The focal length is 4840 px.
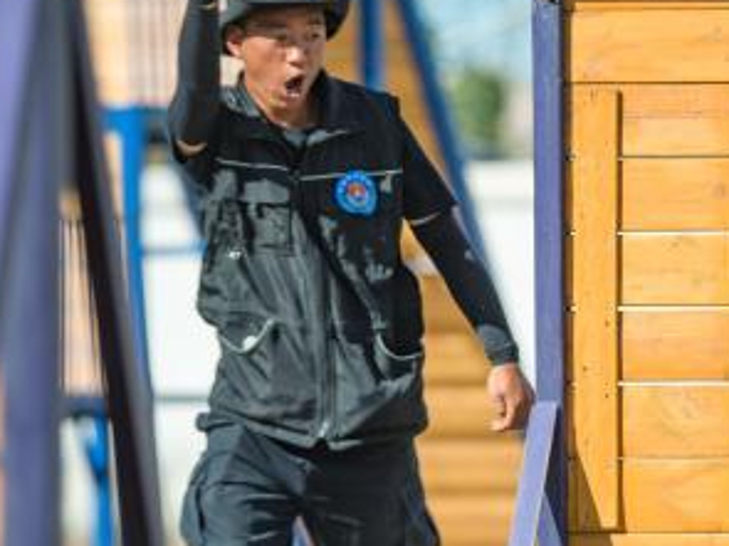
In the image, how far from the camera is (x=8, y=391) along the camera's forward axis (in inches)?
264

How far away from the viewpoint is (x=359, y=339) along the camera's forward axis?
10.8 m

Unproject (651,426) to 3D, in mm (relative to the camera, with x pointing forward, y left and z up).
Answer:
(11137, -661, -353)

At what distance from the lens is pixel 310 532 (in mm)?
11159

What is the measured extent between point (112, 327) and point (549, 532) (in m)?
3.40

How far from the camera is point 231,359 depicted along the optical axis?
35.8 ft

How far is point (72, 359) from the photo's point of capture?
29458mm

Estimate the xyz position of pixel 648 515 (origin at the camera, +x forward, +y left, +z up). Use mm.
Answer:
(11111, -654, -557)

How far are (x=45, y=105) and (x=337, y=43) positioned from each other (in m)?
16.0

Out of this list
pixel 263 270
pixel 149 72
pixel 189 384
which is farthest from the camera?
pixel 189 384

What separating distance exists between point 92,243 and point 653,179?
137 inches

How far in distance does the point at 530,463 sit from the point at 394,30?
12.2 m

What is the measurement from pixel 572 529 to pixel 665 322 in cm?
52

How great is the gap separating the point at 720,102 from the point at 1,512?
461 cm

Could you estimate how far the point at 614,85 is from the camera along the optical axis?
11034mm

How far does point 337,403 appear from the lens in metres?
10.8

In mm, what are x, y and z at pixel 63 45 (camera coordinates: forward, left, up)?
(7105, 441, 333)

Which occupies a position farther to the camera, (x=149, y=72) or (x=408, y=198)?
(x=149, y=72)

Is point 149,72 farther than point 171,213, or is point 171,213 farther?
point 171,213

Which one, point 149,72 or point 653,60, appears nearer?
point 653,60

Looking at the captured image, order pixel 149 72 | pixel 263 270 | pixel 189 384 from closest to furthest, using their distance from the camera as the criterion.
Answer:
1. pixel 263 270
2. pixel 149 72
3. pixel 189 384

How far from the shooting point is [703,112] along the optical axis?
1102 cm

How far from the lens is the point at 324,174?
1094 cm
